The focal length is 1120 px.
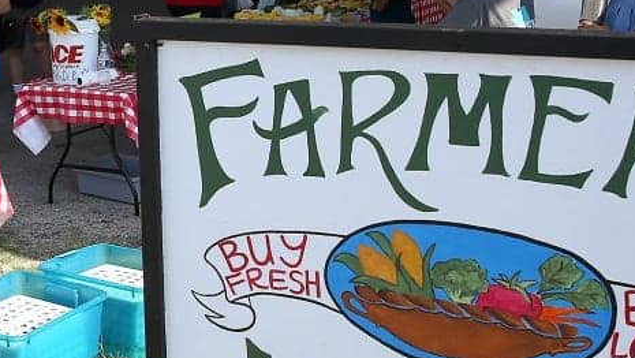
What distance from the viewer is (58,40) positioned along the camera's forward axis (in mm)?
6581

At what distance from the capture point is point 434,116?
2.09 metres

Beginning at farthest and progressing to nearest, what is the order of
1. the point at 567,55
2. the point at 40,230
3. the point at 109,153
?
1. the point at 109,153
2. the point at 40,230
3. the point at 567,55

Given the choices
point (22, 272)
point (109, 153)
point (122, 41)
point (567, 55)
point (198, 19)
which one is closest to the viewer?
point (567, 55)

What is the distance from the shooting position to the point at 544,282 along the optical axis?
6.77 feet

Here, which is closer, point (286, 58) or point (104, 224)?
point (286, 58)

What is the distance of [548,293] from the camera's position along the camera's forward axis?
81.2 inches

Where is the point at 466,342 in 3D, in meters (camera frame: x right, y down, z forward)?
(0.28, 0.31, 2.17)

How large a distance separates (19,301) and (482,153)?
309cm

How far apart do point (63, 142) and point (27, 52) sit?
4572mm

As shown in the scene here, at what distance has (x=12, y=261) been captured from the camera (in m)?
6.01

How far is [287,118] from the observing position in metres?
2.21

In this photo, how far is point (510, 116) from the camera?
6.64ft

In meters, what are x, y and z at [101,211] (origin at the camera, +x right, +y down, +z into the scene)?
(-1.34, 0.20, 6.92)

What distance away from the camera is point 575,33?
1.94 m

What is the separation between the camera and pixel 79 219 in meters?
6.75

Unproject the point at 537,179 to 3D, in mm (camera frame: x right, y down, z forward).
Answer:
(391, 1, 2028)

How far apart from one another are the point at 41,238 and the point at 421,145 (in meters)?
4.68

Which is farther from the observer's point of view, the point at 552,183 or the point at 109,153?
the point at 109,153

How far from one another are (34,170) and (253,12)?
2.12 m

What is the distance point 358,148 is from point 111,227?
4602 millimetres

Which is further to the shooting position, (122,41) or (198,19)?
(122,41)

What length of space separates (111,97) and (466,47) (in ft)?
15.2
